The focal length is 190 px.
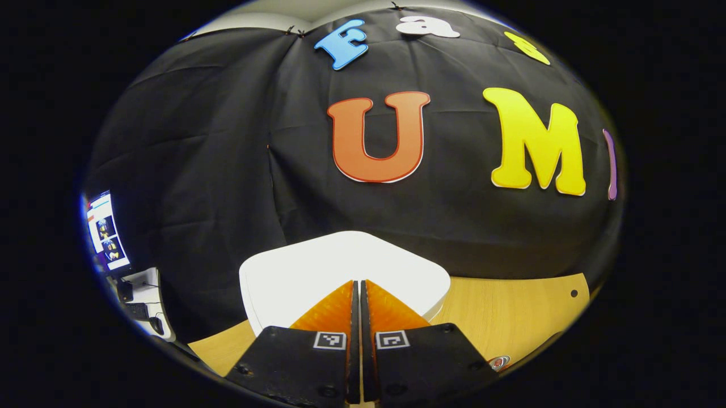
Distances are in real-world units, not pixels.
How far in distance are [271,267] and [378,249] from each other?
0.516ft

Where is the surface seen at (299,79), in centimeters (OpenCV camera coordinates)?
(-24.9, -57.0, 50.0)

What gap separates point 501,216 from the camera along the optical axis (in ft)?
1.17

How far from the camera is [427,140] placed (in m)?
0.41

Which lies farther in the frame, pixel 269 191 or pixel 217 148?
pixel 269 191

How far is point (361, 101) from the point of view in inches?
17.92

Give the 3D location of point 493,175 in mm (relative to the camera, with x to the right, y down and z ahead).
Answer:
(308, -87, 343)

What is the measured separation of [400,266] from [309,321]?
0.16 m

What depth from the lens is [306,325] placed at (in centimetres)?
7.6

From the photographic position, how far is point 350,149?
50.0cm

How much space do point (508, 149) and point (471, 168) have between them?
11.6 centimetres

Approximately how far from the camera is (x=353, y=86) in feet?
1.48

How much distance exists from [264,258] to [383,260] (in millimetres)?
169

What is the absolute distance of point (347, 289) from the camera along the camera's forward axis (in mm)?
128

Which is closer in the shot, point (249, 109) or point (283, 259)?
point (283, 259)

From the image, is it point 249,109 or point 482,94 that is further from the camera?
point 249,109

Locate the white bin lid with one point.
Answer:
[318, 264]

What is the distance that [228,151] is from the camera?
1.588ft
